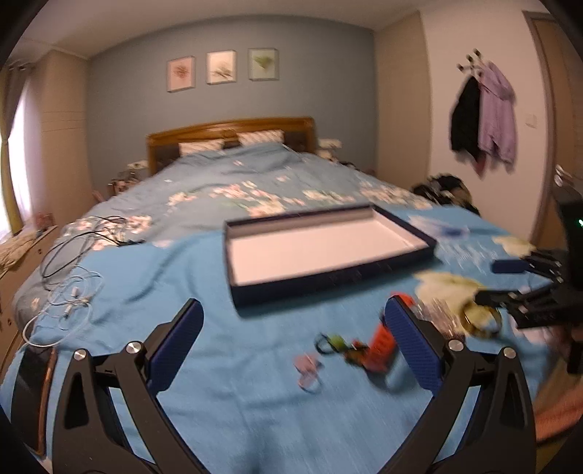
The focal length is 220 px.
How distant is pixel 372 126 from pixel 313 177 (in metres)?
1.77

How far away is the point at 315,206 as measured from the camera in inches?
29.64

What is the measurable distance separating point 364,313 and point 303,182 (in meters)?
1.03

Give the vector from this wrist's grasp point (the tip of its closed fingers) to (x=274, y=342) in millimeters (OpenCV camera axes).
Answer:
(-17, 63, 59)

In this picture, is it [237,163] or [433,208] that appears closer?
[433,208]

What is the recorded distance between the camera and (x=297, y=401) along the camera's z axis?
5.27 inches

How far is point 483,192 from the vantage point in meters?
1.24

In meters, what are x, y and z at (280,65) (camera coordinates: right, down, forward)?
(-0.147, -1.843, 1.915)

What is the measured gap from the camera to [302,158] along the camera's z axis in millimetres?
1950

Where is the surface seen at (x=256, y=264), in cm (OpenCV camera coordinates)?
(-5.2, 4.1, 31.0)

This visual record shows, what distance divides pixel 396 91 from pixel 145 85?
2777 mm

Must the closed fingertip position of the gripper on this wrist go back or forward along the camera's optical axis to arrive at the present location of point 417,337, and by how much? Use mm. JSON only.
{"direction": "back", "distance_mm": 58}

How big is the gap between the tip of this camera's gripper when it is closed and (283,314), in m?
0.10

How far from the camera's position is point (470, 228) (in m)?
0.38

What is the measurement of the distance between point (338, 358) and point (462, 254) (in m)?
0.29

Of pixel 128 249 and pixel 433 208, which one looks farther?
pixel 433 208

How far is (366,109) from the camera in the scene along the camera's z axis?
233.0cm

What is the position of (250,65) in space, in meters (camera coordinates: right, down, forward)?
(-0.462, -1.810, 1.849)

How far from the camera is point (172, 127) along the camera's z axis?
1945 mm

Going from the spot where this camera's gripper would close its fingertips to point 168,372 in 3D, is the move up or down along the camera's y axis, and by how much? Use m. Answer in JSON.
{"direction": "down", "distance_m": 0.017}

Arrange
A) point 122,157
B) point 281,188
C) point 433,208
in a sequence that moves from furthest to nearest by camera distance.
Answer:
point 122,157 → point 281,188 → point 433,208

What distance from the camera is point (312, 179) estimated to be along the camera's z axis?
4.013 feet

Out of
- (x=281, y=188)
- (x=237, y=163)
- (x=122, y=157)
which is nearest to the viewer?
(x=281, y=188)

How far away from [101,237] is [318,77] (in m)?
2.50

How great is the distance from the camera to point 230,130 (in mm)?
2054

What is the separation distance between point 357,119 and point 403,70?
33.85 inches

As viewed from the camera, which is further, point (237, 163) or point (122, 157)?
point (122, 157)
